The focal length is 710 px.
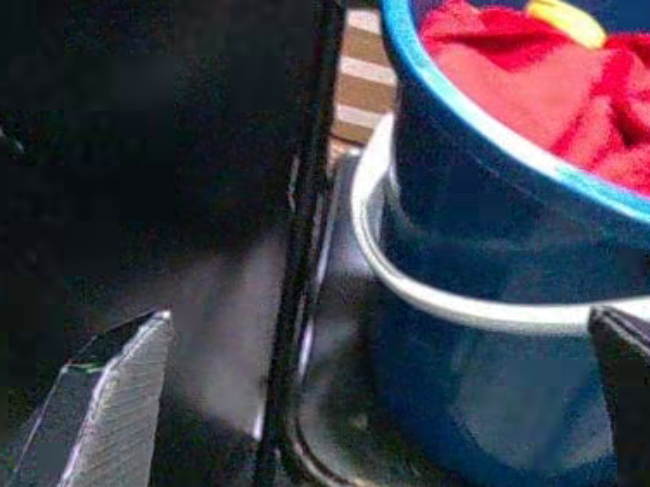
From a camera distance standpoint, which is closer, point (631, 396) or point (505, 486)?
point (631, 396)

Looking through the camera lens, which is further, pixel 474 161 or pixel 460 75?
pixel 460 75

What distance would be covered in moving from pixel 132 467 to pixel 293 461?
39.4 centimetres

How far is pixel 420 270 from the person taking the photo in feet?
1.20

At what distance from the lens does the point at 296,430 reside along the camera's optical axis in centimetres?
47.8

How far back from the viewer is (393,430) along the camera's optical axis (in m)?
0.48

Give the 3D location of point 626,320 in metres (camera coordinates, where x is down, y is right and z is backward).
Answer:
(0.011, 0.042, -0.101)

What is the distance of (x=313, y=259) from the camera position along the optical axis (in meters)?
0.60

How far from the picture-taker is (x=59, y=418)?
0.255ft

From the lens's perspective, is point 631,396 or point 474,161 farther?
point 474,161

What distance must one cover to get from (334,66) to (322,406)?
0.24m

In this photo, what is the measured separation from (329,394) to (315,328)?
60 mm

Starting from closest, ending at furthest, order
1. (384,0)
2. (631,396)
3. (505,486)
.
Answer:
(631,396) → (384,0) → (505,486)

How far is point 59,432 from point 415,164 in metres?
0.28

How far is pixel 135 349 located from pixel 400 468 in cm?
39.5

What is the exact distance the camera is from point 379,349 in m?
0.47

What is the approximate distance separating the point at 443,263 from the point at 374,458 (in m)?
0.18

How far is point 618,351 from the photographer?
0.10 metres

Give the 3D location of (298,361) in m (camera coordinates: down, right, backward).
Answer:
(0.085, -0.020, -0.514)

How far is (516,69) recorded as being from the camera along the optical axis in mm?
394

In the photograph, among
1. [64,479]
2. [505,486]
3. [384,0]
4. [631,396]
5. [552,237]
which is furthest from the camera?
[505,486]

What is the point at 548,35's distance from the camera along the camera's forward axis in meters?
0.40

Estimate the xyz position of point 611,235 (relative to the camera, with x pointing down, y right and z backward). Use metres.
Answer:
(-0.003, 0.098, -0.248)
